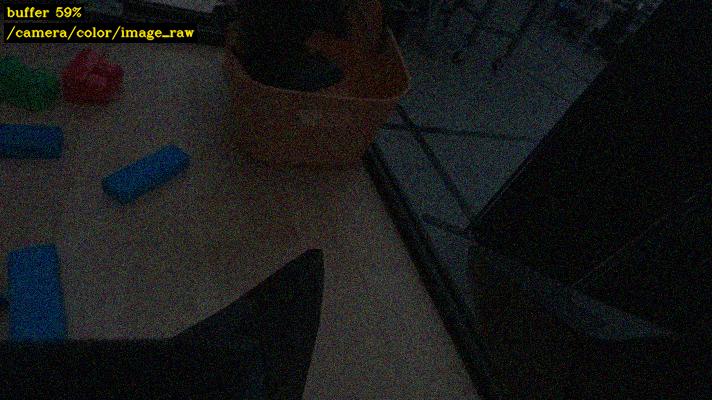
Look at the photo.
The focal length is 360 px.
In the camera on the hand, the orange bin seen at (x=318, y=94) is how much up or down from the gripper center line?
3.1 centimeters up

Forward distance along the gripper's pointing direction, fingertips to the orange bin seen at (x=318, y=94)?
24.8 centimeters

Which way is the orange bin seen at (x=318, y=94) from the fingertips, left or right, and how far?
4.8 centimeters to the left

